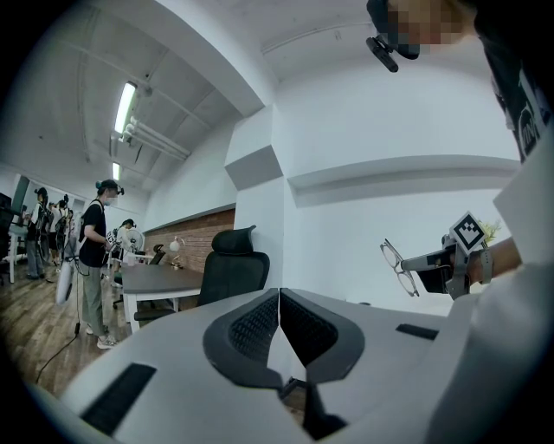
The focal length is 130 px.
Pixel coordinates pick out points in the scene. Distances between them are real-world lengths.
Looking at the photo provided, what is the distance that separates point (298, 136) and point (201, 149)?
73.45 inches

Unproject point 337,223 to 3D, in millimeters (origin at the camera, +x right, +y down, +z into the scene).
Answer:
(364, 6, 746)

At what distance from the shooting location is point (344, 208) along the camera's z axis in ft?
2.428

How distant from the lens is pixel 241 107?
872 millimetres

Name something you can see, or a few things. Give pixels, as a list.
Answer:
- glasses (396, 267)

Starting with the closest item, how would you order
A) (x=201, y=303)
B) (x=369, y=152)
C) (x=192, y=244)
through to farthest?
(x=369, y=152) < (x=201, y=303) < (x=192, y=244)

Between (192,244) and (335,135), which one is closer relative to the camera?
(335,135)

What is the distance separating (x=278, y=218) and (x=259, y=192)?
10.12 inches

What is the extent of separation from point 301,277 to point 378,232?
528mm

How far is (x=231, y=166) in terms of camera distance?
0.868 meters

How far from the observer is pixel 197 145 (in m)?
2.049

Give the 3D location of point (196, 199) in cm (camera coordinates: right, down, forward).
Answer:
(-99.1, -29.0, 146.4)

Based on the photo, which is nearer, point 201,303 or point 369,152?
point 369,152

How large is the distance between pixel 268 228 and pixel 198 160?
6.110 feet

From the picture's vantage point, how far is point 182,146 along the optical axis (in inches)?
80.77

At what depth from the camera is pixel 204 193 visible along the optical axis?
1383 millimetres

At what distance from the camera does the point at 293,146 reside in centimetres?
84.3

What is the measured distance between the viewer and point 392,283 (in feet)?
1.725
